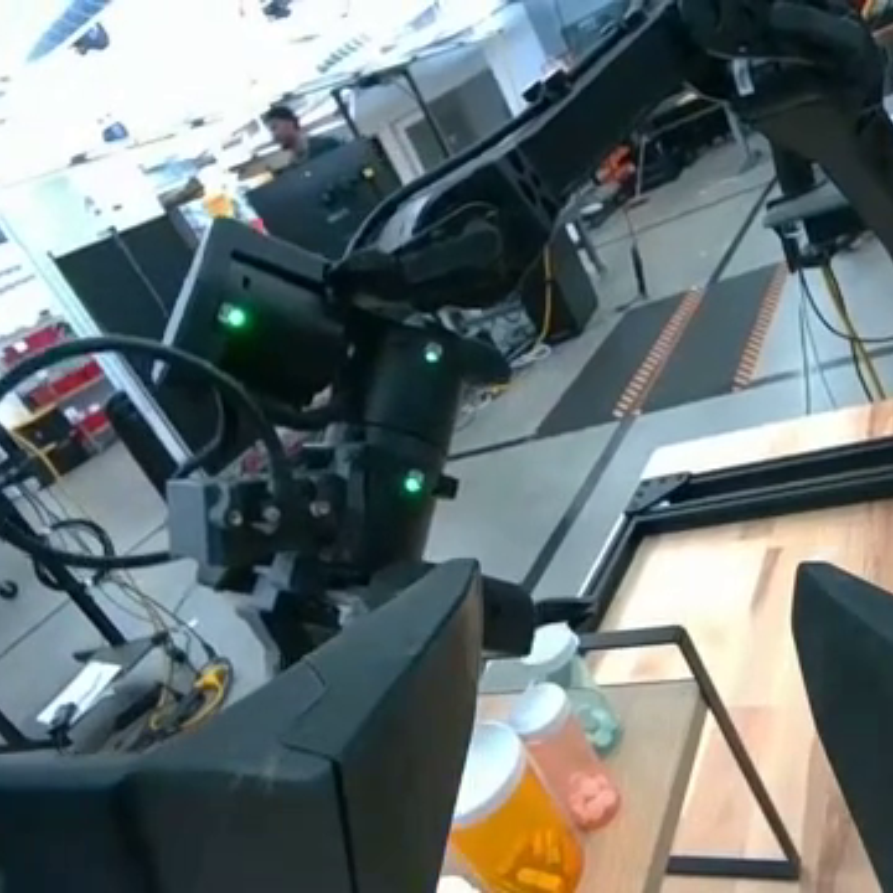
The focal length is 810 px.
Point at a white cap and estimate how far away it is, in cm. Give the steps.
Pixel: (492, 772)
Opposite edges: (480, 820), (504, 724)
Size in pixels = √((504 − 480)² + (820 − 724)²) = 99 px
Actual size ≈ 3.6 cm
Depth = focal length × actual size ÷ size in pixels = 810 × 3.6 ÷ 99 = 29.5 cm
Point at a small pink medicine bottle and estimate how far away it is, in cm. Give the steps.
Pixel: (586, 792)
Opposite edges: (527, 689), (601, 827)
Size in pixels = √((601 − 527)² + (827 − 689)²) = 157 px
Actual size ≈ 6.7 cm
Depth = focal length × actual size ÷ size in pixels = 810 × 6.7 ÷ 157 = 34.6 cm
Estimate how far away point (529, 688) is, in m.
0.338
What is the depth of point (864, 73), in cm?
44.5
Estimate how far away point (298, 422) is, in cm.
34.7
